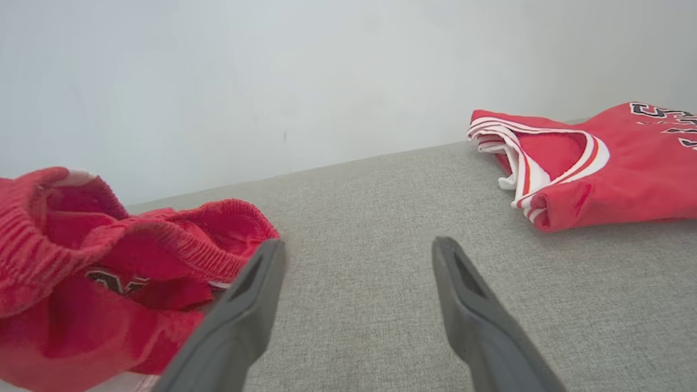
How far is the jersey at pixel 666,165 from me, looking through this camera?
232 millimetres
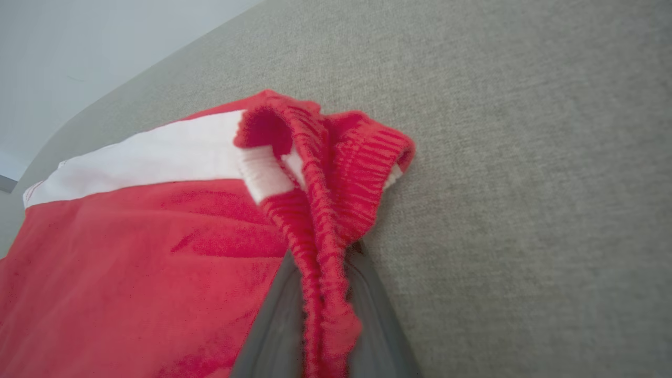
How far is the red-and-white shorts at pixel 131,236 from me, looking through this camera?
126 millimetres
